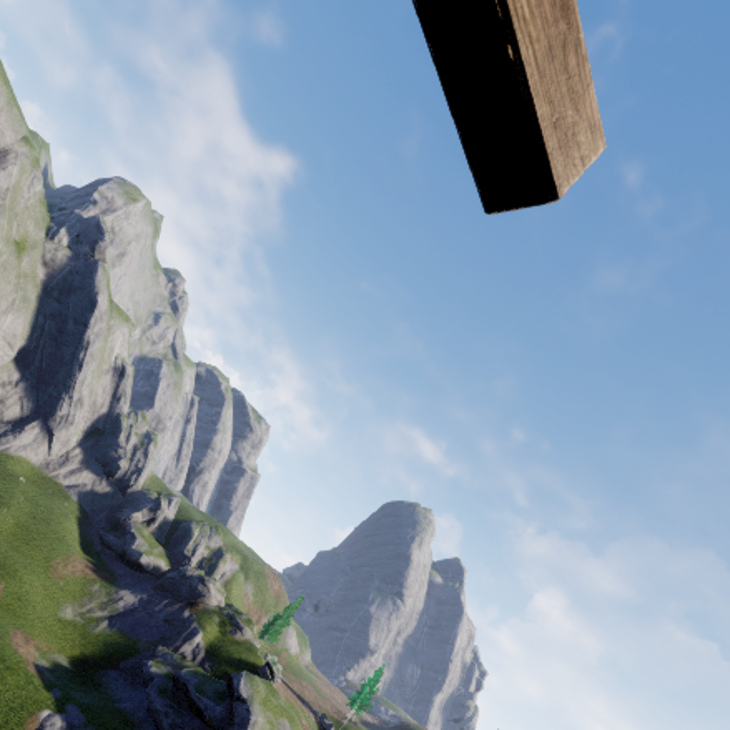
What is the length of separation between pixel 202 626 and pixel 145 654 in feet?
23.8

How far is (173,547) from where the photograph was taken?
2823 inches

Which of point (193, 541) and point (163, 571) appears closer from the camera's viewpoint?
point (163, 571)

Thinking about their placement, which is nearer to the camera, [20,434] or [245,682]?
[245,682]

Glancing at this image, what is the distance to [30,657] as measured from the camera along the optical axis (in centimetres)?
3841

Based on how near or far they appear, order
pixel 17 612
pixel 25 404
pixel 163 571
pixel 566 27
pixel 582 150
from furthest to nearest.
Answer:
1. pixel 25 404
2. pixel 163 571
3. pixel 17 612
4. pixel 582 150
5. pixel 566 27

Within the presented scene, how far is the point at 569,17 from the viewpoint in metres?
1.81

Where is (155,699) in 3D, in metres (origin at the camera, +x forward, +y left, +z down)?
(40.82, 18.14, 28.90)

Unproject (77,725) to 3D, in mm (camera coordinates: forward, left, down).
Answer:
(34858, 21808, 27347)

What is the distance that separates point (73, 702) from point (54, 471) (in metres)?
40.6

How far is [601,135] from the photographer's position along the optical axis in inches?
78.6

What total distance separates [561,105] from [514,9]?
32 cm

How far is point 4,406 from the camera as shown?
6905 cm

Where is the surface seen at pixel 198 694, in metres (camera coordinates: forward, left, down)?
(40.20, 14.03, 27.71)

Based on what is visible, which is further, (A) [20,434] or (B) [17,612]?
(A) [20,434]

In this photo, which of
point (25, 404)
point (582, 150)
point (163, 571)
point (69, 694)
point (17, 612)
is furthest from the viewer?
point (25, 404)

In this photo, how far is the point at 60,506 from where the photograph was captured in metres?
64.1

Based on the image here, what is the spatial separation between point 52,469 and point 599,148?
82657 mm

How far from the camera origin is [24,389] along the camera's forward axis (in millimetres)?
71549

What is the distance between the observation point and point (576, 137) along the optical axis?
189 cm

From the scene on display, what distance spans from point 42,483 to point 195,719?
1661 inches

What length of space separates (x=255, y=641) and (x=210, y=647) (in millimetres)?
7724

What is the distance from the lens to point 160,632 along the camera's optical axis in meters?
53.6
